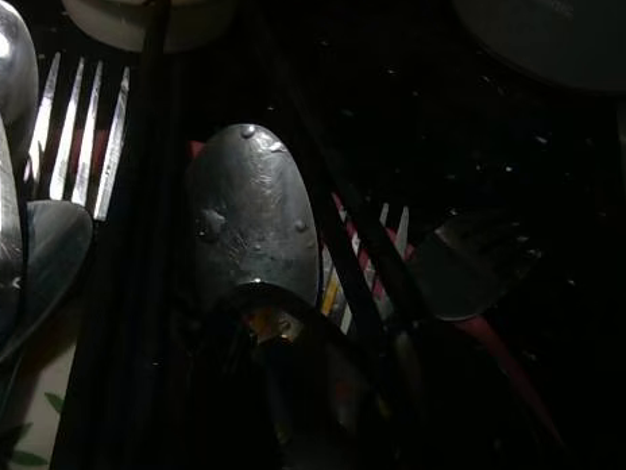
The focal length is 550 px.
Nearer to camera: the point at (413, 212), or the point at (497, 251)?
the point at (497, 251)

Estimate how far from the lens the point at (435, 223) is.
17.9 centimetres

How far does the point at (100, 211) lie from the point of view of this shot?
14.1 centimetres

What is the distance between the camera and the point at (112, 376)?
9.5 centimetres

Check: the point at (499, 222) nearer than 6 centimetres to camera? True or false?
false

